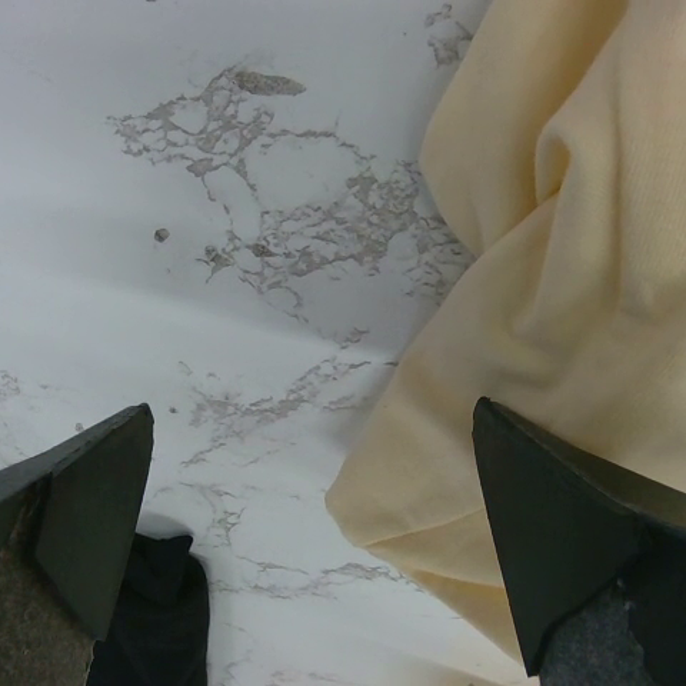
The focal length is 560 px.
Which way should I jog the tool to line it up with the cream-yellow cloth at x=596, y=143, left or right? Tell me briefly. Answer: My answer: right.
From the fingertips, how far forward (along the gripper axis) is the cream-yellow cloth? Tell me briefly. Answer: Something like 10mm.
